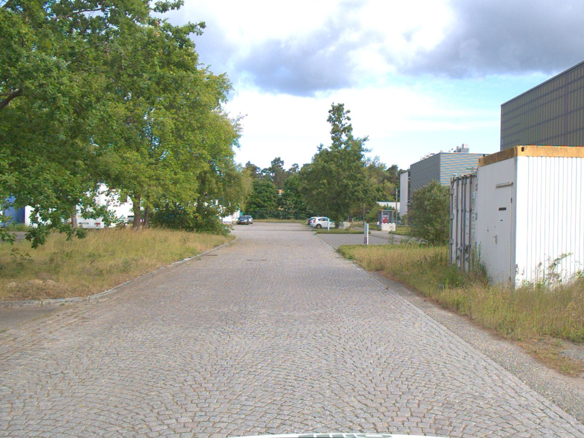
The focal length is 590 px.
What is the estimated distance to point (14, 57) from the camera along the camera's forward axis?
894cm

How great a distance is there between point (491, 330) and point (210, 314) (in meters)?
4.50

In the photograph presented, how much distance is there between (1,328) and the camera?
28.6ft

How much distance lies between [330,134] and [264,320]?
200ft

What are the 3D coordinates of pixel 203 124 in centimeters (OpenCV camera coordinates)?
(-438, -446, 2932)

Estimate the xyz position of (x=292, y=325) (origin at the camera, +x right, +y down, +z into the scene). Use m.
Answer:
(0.01, 1.53, 8.92)

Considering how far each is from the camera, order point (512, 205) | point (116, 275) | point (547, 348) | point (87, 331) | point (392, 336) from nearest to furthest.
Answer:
point (547, 348) < point (392, 336) < point (87, 331) < point (512, 205) < point (116, 275)

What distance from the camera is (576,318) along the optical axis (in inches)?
324

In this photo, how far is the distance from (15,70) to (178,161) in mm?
21536

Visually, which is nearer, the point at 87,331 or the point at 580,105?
the point at 87,331

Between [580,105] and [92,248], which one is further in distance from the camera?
[580,105]

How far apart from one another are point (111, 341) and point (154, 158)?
21.1m

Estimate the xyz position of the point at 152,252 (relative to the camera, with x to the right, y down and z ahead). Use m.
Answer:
(-4.88, 1.11, 20.83)

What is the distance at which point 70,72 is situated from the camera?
450 inches

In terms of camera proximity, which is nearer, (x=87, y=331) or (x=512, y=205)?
(x=87, y=331)

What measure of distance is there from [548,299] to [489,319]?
1076 millimetres

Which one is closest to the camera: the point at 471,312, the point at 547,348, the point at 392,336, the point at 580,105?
the point at 547,348

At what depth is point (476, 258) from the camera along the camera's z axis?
1234 centimetres

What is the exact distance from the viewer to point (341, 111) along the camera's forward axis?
66.4 metres

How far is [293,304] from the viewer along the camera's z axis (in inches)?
429

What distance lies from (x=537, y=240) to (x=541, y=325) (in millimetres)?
3051

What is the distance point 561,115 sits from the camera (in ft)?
121

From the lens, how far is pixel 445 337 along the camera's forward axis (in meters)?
7.86
